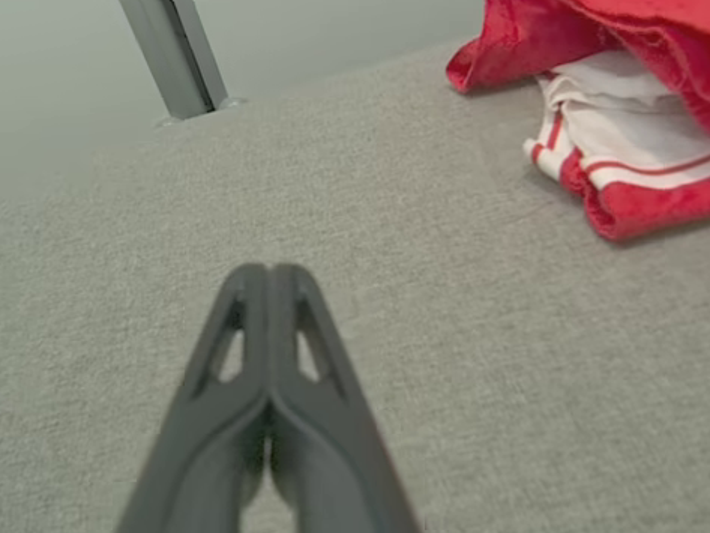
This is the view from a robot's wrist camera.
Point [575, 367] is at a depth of 217 millimetres.
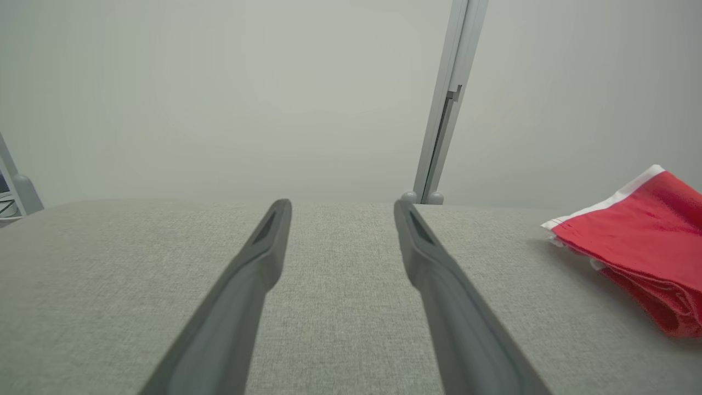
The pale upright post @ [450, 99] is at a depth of 603 millimetres.
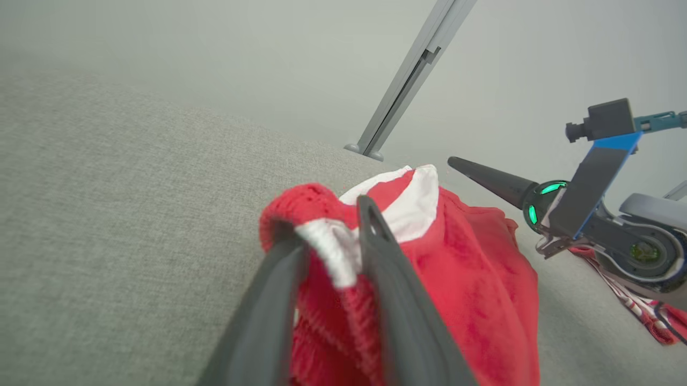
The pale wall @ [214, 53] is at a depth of 500 millimetres.
